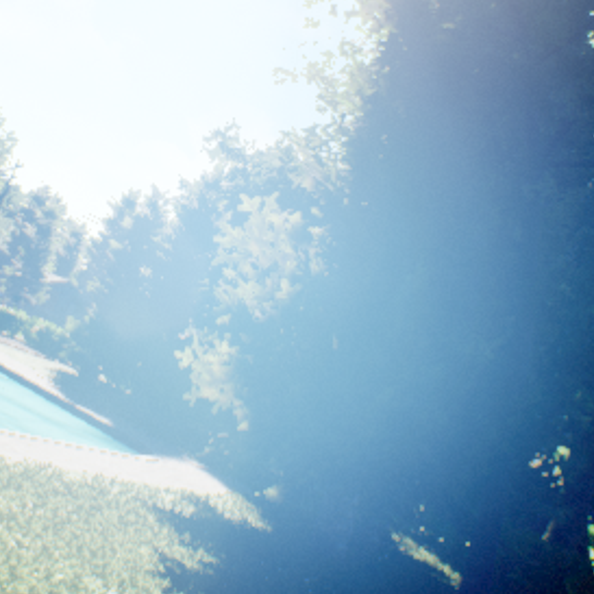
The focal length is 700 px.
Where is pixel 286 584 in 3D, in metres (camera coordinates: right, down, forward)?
(-0.39, 5.78, 16.07)

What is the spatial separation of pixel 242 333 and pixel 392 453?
15.5 feet

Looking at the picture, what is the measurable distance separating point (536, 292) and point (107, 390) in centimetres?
2761

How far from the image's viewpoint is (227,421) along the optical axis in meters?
35.5

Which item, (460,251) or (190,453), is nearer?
(460,251)

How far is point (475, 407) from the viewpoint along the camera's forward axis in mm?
18768

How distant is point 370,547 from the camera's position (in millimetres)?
23914

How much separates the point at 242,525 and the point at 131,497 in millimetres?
3166

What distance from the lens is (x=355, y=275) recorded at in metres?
20.2

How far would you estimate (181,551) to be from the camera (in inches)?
594

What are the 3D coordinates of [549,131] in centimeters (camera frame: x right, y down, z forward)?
(708, -487, 2074)

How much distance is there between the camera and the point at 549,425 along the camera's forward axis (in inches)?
730

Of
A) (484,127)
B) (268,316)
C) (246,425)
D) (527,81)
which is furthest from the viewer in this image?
(246,425)

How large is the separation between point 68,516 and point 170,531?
275cm

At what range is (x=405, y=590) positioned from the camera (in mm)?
20452

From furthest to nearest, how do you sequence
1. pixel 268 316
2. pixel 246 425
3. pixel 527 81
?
pixel 246 425 > pixel 268 316 > pixel 527 81

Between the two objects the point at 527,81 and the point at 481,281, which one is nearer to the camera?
the point at 527,81

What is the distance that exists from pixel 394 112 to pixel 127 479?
12.5 meters

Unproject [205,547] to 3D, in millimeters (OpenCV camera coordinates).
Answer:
(-2108, 5241, 16246)

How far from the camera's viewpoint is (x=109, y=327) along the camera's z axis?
41577 millimetres

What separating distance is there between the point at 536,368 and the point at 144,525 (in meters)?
11.3

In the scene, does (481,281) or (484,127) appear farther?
(481,281)

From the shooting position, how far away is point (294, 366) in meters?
19.6
